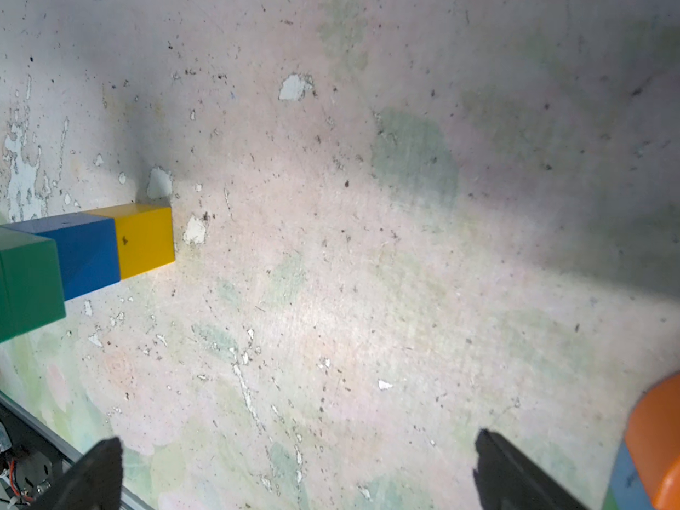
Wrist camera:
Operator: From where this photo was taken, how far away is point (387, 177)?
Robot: 0.160 meters.
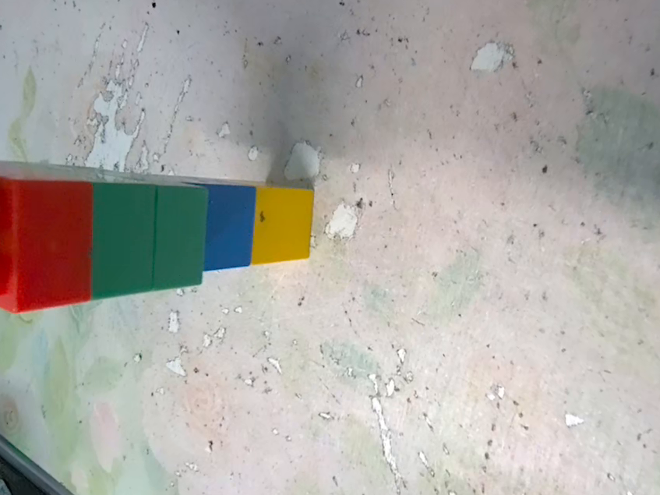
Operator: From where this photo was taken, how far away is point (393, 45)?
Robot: 0.228 meters.
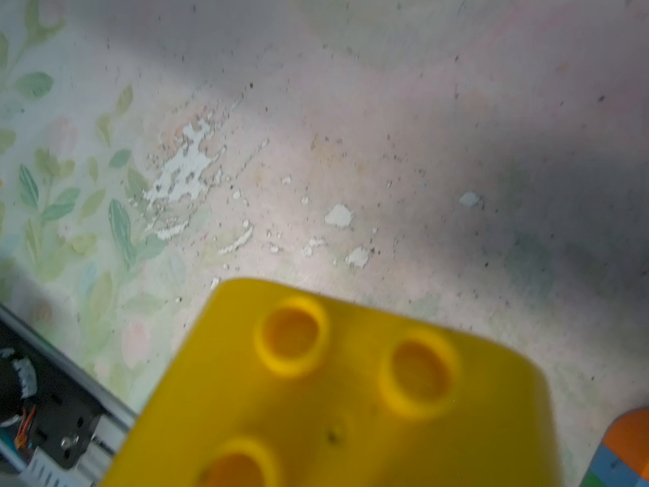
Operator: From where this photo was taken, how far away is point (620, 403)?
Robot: 0.181 meters.
